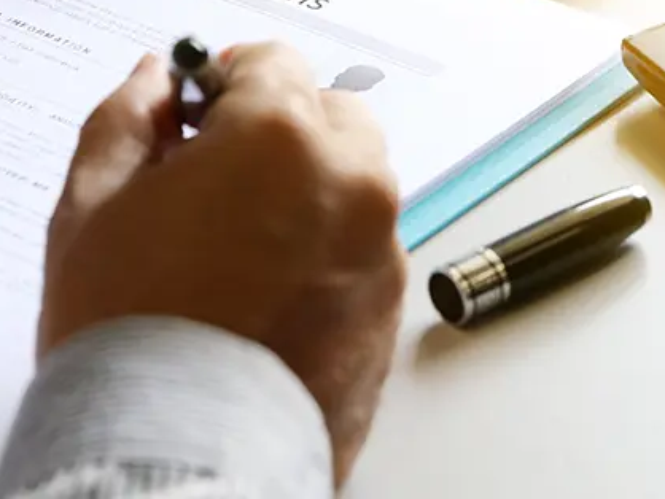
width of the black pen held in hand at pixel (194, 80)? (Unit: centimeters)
1.1 cm
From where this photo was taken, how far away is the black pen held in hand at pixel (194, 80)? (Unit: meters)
0.498 m
